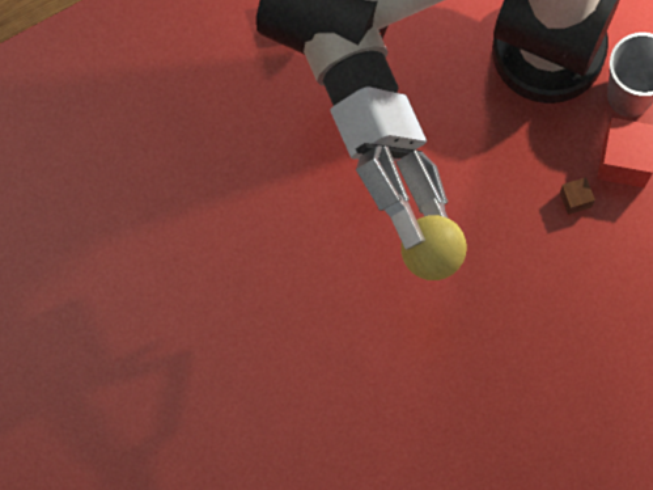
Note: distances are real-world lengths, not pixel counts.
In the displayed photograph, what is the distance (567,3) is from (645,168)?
0.732 feet

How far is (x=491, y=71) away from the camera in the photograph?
1557 mm

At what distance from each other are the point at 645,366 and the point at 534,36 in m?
0.40

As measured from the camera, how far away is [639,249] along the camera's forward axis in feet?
4.87

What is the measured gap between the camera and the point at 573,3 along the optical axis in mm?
1358

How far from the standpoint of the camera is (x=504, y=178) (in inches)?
59.82

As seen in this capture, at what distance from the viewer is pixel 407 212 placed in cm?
125.2

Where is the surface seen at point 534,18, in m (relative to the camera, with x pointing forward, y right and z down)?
(1.416, 0.233, -0.253)

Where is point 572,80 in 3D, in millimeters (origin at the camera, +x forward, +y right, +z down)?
(1510, 295, -197)

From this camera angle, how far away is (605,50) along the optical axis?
151.8 centimetres

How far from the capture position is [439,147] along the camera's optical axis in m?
1.54

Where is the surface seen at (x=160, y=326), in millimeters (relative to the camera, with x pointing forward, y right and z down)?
(1500, -196, 97)

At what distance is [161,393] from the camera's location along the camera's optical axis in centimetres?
147.8

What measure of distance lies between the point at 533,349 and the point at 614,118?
0.28 metres

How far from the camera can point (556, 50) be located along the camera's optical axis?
142.8 cm
